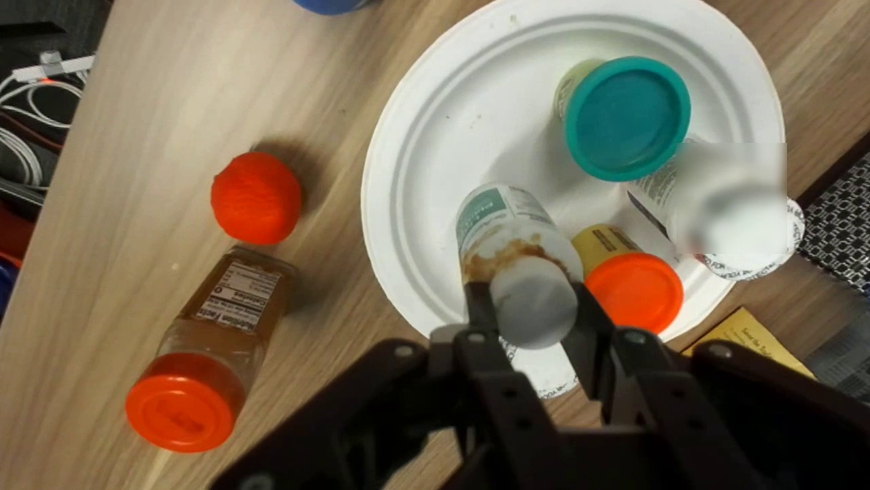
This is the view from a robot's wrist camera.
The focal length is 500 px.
**Question:** Suppose the teal lid leans over sideways onto the orange-lidded jar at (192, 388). Which side of the teal lid should be propped, left or right, camera's view?
**Answer:** Left.

**Question:** Scanning this photo from bottom to top, which of the teal lid or the orange-lidded jar do you reach last?
**Answer:** The teal lid.

**Question:** A bar sliding in from the right side of the image would reach which one last, the orange-lidded jar or the teal lid?
**Answer:** The orange-lidded jar.

